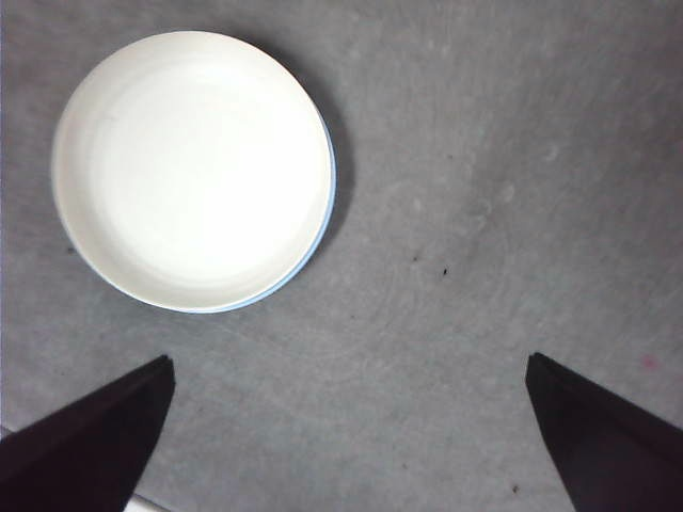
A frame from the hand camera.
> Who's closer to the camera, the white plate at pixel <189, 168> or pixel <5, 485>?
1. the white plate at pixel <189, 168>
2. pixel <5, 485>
2.
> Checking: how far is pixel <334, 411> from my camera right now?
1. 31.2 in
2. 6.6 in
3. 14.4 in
3.
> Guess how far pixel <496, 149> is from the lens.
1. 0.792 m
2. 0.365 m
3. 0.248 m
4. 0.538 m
2.
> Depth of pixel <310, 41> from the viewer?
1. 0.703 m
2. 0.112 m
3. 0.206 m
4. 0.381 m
4.
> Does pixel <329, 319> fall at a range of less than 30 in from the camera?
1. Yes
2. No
1.
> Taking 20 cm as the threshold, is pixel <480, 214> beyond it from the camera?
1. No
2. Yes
2.
